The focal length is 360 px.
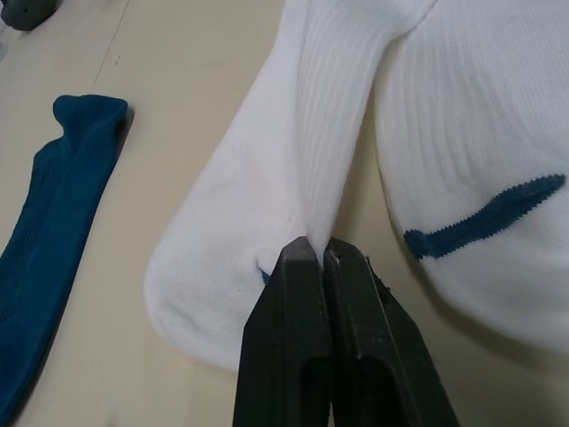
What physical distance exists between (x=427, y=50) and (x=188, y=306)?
0.119m

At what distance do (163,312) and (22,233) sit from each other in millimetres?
201

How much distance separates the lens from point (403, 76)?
116 millimetres

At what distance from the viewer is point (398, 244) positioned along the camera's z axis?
4.12 inches

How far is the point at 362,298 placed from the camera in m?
0.065

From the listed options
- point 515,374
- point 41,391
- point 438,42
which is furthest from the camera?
point 41,391

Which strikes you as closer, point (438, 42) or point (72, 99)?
point (438, 42)

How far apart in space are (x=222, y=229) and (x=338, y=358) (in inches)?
2.96

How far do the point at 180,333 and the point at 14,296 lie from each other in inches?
6.83

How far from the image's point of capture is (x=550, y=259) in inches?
3.18

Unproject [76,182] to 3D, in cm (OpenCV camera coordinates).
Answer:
(-14.6, -2.2, 24.7)

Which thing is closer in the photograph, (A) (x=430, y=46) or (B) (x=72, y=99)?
(A) (x=430, y=46)

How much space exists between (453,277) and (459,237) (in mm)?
11

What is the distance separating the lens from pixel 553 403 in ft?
0.249

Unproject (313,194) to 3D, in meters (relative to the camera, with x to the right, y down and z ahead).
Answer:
(0.009, -0.006, 0.104)

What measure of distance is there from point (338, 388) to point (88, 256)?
0.202 meters

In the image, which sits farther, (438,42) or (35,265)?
(35,265)

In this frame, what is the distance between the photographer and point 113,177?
0.789ft

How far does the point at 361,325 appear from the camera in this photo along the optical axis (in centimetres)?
6.0

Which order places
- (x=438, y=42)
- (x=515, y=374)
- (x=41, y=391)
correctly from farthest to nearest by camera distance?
(x=41, y=391), (x=438, y=42), (x=515, y=374)

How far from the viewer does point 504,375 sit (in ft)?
0.266

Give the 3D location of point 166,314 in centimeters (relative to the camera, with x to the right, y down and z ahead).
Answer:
(-4.3, 3.7, 13.0)

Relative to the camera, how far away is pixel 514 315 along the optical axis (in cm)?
8.3
